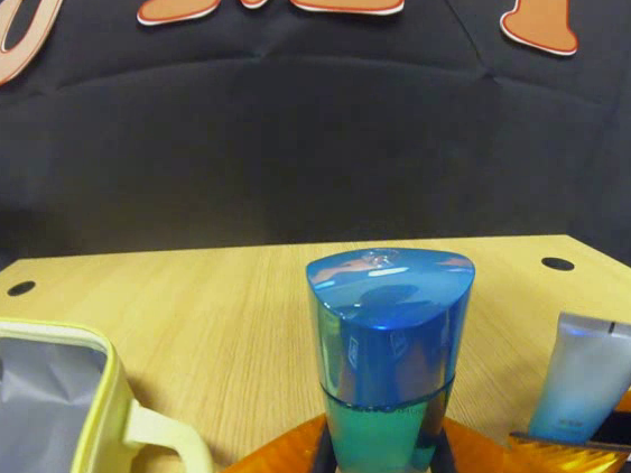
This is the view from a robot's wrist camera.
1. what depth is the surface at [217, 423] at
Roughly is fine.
23cm
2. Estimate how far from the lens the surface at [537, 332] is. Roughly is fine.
31cm
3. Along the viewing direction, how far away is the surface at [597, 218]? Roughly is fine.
51cm
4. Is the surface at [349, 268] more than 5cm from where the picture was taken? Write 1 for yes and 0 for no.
1
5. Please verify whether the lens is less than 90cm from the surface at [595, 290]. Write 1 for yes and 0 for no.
1
